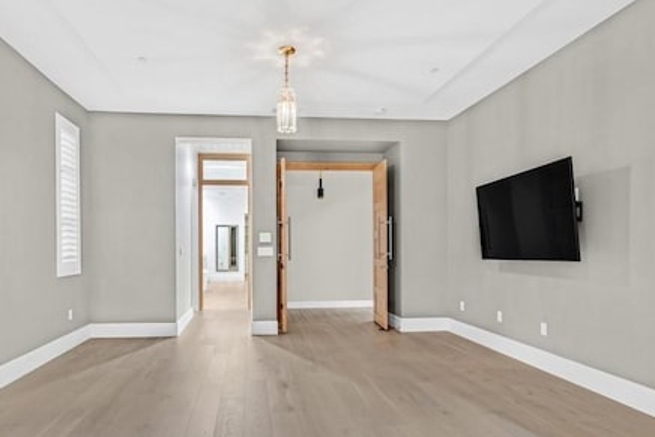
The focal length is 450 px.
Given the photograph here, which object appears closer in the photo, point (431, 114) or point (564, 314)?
point (564, 314)

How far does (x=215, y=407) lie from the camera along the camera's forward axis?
3.11 m

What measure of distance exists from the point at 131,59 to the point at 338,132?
289cm

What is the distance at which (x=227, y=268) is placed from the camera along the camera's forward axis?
49.2 feet

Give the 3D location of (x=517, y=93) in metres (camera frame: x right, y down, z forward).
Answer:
(1.89, -1.24, 4.83)

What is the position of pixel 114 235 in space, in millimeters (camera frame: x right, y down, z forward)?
(-2717, 213, 5531)

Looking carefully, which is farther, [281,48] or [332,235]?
[332,235]

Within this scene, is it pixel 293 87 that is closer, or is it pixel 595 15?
pixel 595 15

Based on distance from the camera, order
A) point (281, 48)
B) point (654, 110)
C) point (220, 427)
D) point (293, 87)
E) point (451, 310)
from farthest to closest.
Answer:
point (451, 310) → point (293, 87) → point (281, 48) → point (654, 110) → point (220, 427)

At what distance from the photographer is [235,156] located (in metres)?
7.60

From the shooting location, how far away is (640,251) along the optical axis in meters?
3.32

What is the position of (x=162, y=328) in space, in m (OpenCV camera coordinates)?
(-2.12, 1.41, 5.56)

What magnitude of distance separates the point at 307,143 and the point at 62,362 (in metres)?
4.01

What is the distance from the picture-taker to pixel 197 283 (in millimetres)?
7902

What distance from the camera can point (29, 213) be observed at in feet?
12.9

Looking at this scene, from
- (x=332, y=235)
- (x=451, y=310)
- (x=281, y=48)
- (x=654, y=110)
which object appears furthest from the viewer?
(x=332, y=235)

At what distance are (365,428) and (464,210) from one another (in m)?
3.69

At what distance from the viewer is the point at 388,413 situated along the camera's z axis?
10.1ft

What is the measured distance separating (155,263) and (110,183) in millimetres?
1156

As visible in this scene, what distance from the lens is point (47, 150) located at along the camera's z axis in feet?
14.4

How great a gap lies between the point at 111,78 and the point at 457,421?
438 cm

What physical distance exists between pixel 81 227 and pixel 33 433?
3.12 m

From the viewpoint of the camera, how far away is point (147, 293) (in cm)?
557
